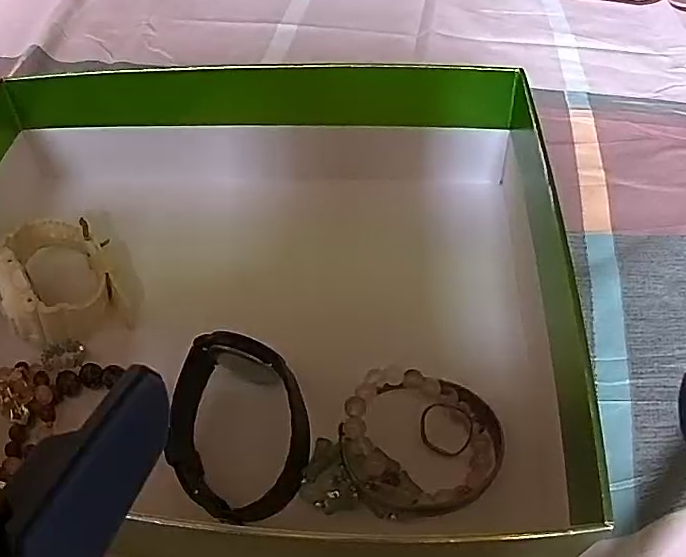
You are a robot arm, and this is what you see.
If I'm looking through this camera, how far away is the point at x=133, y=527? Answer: Estimated at 160 mm.
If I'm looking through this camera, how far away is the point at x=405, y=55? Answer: Estimated at 404 mm.
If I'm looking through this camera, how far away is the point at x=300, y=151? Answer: Estimated at 307 mm.
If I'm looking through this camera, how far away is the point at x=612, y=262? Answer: Estimated at 280 mm.
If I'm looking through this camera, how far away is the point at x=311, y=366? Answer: Estimated at 258 mm.
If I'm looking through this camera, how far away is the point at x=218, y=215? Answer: Estimated at 314 mm.
